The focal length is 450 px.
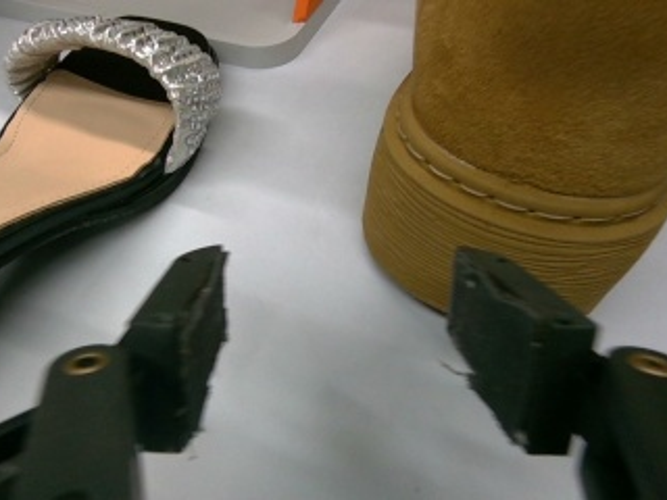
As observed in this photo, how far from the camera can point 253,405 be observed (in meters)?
0.127

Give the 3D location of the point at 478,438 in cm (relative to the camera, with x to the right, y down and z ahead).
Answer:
(3.9, 5.1, 12.5)

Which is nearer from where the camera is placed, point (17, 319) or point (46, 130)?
point (17, 319)

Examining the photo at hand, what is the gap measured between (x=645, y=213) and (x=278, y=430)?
11.0 cm

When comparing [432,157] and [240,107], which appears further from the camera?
[240,107]

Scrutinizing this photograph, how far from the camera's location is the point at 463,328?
0.301ft

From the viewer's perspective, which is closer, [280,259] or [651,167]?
[651,167]

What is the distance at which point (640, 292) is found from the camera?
6.24 inches

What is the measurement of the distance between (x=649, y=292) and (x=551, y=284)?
0.059 m

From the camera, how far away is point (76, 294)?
0.145 m

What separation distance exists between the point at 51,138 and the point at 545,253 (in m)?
0.177

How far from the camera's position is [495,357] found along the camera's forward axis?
82 millimetres

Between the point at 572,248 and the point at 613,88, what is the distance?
0.039 meters

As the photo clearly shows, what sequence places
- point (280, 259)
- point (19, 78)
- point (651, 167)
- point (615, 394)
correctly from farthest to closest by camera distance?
point (19, 78)
point (280, 259)
point (651, 167)
point (615, 394)

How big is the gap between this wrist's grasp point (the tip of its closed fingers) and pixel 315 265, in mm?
45

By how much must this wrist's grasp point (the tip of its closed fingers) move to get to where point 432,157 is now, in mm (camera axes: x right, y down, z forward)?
(26, -33, 10)

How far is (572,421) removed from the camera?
0.075 meters

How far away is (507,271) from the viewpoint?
0.286ft

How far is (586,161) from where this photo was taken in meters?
0.105

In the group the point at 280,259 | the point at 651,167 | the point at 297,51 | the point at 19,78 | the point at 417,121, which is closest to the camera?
the point at 651,167

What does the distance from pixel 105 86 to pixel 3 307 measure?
0.106m

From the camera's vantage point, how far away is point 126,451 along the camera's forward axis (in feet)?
0.159

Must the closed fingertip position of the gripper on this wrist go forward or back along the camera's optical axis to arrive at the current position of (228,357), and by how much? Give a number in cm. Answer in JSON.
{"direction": "forward", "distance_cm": 2.3}

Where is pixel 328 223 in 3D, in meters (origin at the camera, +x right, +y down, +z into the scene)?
(-0.002, -0.010, 0.169)

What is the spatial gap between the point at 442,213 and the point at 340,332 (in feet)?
0.160

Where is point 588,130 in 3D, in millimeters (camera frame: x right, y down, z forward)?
(54, -26, 101)

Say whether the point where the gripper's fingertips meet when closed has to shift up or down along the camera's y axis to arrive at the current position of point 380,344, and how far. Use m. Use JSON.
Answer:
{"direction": "down", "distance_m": 0.021}
